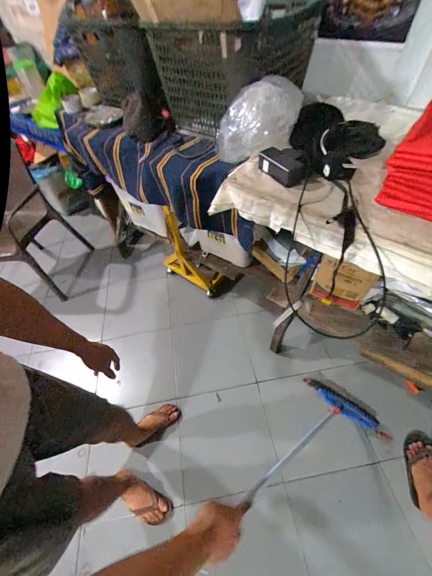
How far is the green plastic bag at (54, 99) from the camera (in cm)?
138.3
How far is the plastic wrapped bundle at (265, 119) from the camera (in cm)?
73.6
